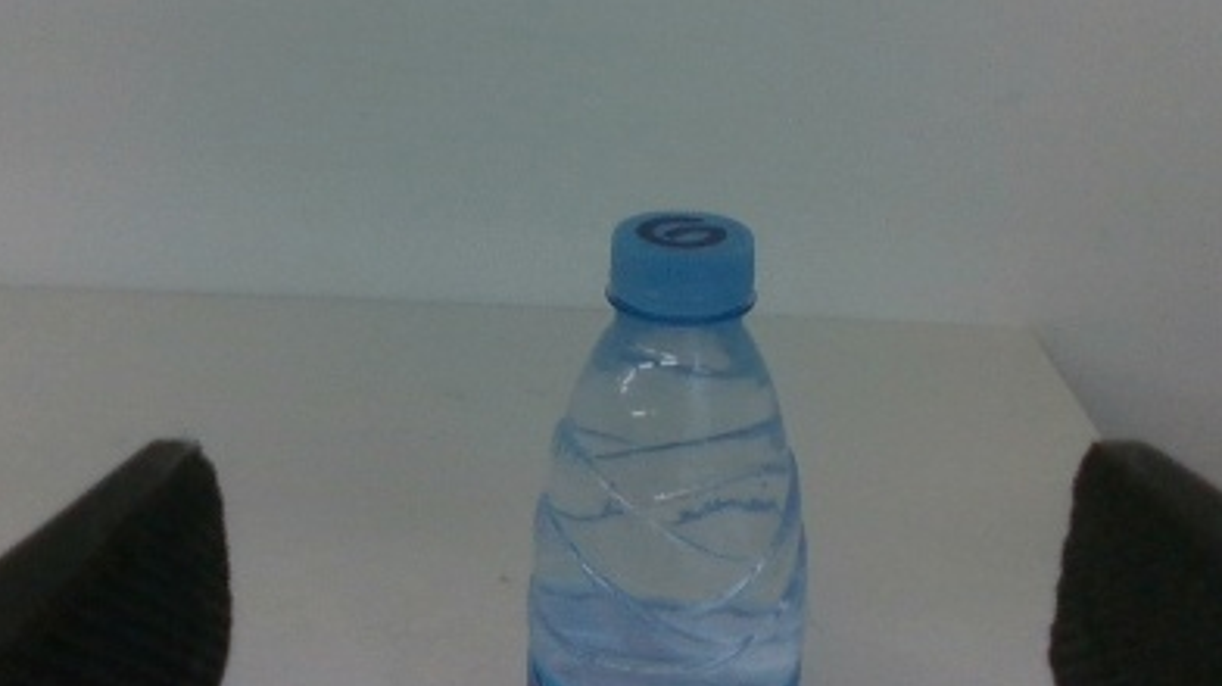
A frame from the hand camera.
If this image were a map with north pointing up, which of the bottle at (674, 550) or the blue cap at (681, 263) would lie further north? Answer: The blue cap
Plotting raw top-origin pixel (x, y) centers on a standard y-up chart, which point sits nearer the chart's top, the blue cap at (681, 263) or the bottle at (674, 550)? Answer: The bottle
